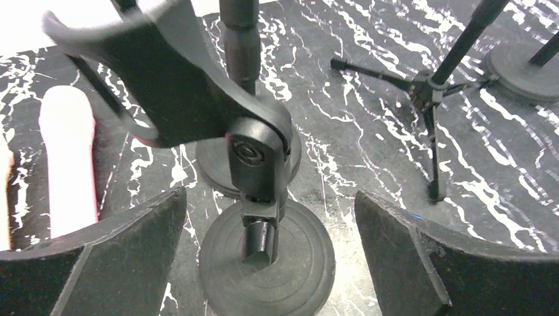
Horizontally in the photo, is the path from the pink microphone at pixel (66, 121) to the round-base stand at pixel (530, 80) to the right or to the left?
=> right
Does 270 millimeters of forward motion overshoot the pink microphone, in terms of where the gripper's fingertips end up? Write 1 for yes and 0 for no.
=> 1
